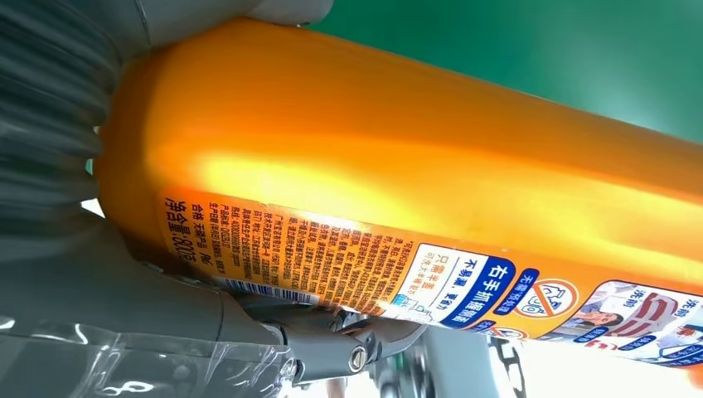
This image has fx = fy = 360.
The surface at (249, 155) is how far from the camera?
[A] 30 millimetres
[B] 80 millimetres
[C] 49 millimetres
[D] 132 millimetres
[B] 80 millimetres
